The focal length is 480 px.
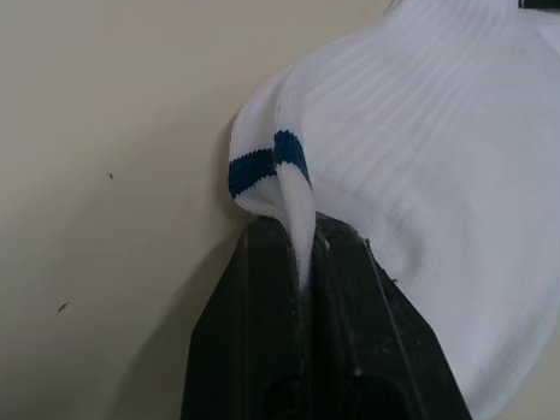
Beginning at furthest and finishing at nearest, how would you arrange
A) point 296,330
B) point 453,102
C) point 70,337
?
point 453,102
point 70,337
point 296,330

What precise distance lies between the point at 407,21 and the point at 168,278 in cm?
10.6

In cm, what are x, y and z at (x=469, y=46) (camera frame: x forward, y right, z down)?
(15.4, 6.1, -5.3)

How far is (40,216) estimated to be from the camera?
9.8cm

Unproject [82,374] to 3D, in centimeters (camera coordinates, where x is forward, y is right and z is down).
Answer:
(8.9, -3.7, 3.1)

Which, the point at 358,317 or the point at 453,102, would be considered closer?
the point at 358,317

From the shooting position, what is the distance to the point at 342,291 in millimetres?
67

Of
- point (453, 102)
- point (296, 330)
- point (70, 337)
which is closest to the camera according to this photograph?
point (296, 330)

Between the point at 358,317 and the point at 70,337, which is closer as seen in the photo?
the point at 358,317

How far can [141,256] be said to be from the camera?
0.331 feet

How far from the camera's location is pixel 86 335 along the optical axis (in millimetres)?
92

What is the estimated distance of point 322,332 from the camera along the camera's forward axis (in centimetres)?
6.8

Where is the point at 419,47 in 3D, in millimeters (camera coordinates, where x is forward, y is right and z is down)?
(142, 41, -48)

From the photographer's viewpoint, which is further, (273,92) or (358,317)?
(273,92)

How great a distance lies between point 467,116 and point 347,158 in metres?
0.049

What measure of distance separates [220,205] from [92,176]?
0.030 m

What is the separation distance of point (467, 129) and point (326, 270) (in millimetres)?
80

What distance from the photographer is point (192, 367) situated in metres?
0.063

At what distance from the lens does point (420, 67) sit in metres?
0.137

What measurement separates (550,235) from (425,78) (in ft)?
0.171

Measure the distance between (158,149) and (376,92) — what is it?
57mm

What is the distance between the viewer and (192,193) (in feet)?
0.361

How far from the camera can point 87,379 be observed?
0.293 feet
